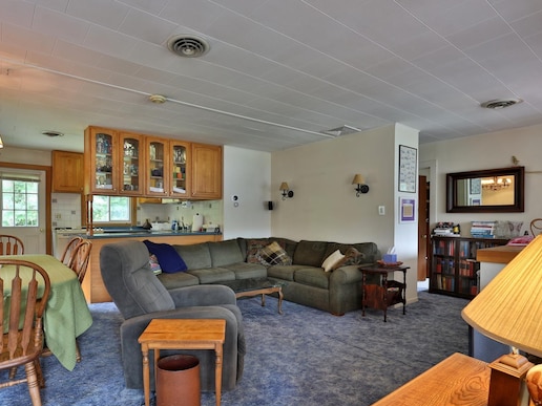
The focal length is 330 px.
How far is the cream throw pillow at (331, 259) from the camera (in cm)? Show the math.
Endpoints: (323, 270), (341, 253)
True size ≈ 32.2 cm
Size in pixels = √((341 - 323)² + (270 - 253)²) = 25 px
Depth = focal length · true size / size in pixels = 330 · 32.2 / 25 = 425.0 cm
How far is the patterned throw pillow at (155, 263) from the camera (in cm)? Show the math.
Endpoints: (150, 254), (158, 274)
True size ≈ 28.9 cm
Size in pixels = √((158 - 150)² + (274 - 254)²) = 22 px
Depth = focal length · true size / size in pixels = 330 · 28.9 / 22 = 433.5 cm
